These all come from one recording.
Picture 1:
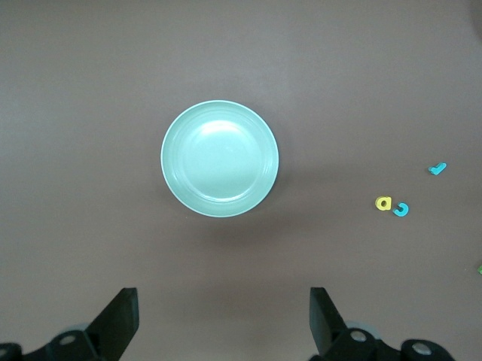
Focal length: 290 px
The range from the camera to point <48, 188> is 0.531 m.
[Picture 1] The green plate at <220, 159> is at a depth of 0.508 m.
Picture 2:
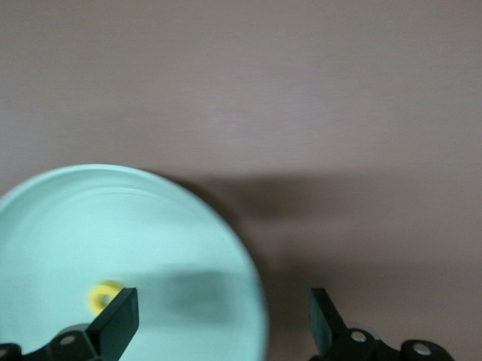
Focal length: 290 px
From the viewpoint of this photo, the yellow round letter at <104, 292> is 0.199 m away.
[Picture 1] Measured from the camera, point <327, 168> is 0.514 m away.
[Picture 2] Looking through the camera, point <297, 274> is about 0.196 m away.
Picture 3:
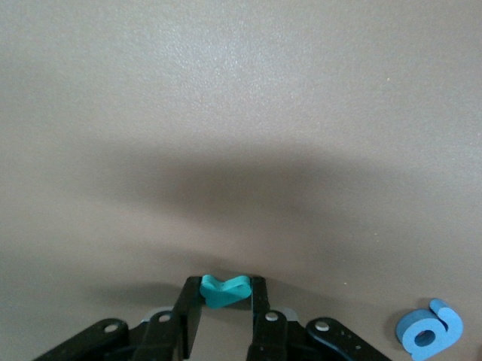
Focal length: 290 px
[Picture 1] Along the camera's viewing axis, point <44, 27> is 0.478 m out.
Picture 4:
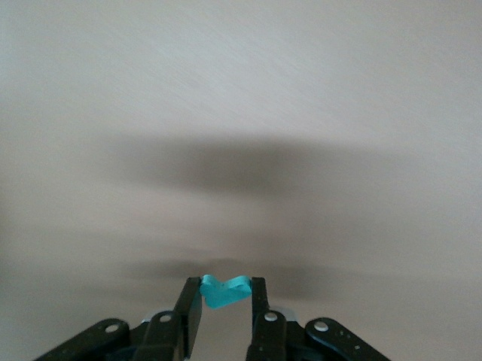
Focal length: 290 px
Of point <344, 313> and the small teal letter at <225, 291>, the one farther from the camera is point <344, 313>.
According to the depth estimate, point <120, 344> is 0.105 m from the camera.
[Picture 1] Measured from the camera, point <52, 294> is 0.573 m away.
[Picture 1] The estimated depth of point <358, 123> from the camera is 0.498 m.
